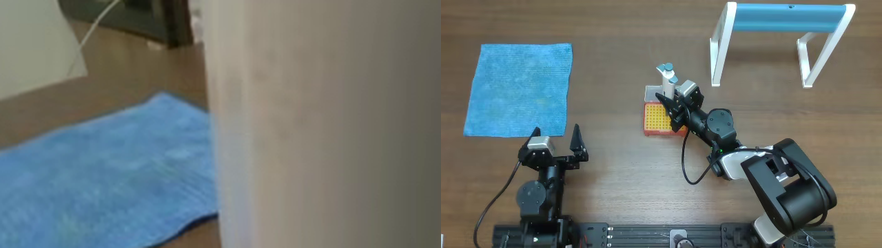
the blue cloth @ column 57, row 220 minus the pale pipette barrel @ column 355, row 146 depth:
42.9 cm
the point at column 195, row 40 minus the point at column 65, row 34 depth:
-68.2 cm
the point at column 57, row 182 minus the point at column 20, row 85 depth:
-114.8 cm
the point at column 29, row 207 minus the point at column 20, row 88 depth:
-118.7 cm
